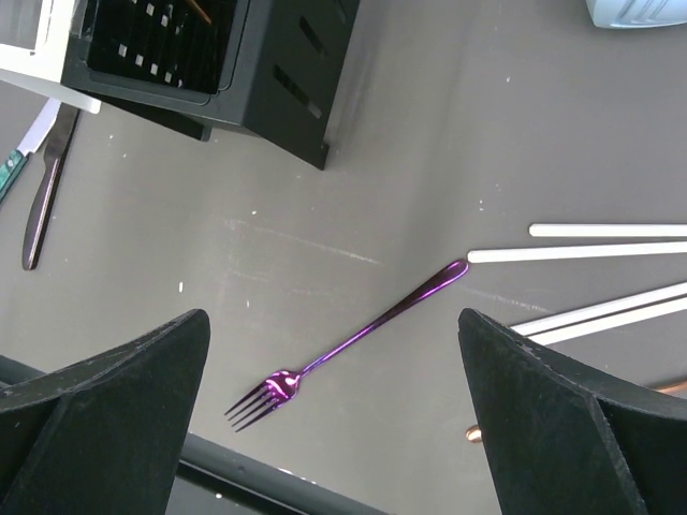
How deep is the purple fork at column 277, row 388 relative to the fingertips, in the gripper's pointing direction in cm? 5.5 cm
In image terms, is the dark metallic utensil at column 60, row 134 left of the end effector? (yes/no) Yes
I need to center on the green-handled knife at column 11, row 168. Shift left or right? Left
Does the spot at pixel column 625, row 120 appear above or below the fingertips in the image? Above
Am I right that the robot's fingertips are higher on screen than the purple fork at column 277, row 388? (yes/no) Yes
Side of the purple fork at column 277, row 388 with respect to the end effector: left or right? Left
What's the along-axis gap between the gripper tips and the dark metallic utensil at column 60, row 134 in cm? 24.0 cm
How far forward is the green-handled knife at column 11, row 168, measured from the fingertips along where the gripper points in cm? 22.5 cm
